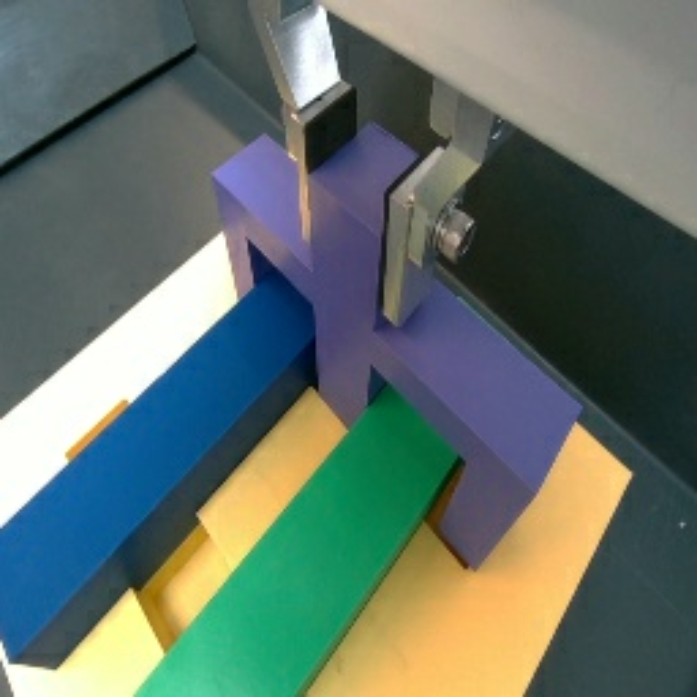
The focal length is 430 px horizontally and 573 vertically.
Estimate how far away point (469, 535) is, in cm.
16.4
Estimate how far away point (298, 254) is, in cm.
16.4
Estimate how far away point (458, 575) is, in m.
0.177
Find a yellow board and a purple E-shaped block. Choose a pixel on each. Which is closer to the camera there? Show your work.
Yellow board: at (439, 627), depth ≈ 16.9 cm
Purple E-shaped block: at (510, 423), depth ≈ 13.1 cm
Depths: 13.1 < 16.9
Closer: purple E-shaped block
